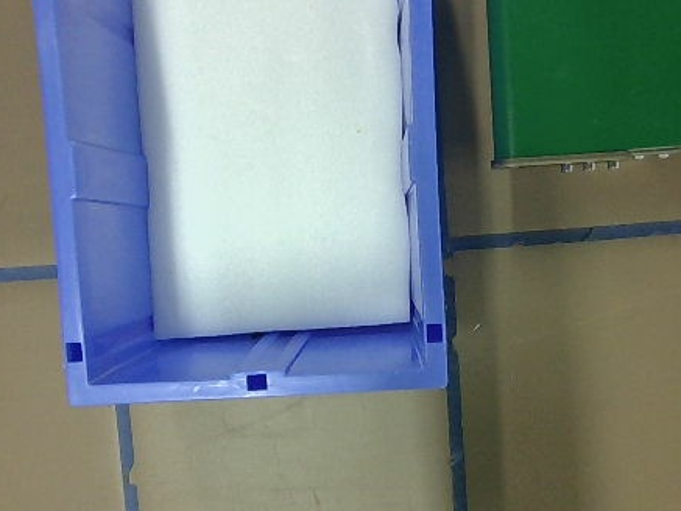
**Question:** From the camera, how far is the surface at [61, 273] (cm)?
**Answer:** 39.2 cm

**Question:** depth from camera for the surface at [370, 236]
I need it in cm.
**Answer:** 48.3 cm

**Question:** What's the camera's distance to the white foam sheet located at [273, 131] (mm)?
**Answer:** 484 mm

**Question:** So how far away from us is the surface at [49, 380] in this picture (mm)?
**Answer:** 540 mm

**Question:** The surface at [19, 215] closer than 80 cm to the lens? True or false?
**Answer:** true

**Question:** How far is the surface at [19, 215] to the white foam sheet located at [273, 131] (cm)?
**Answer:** 20.0 cm

